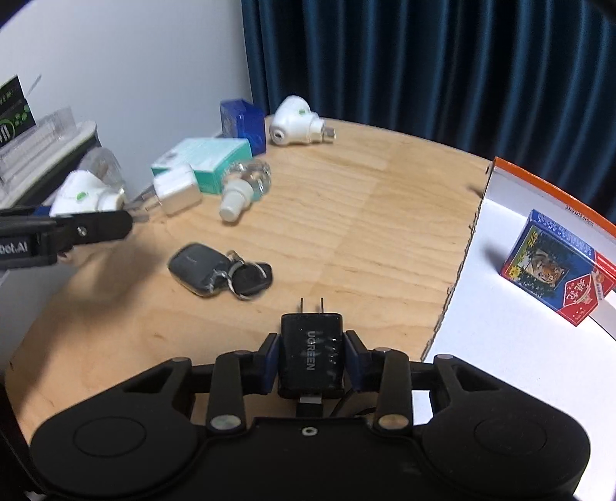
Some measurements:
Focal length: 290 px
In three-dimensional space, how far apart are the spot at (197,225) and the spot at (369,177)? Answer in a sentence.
My estimate is 0.173 m.
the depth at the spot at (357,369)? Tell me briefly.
0.099 m.
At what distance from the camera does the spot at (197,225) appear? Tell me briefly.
Somewhere near 0.232 m.
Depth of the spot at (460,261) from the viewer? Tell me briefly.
Approximately 0.201 m.
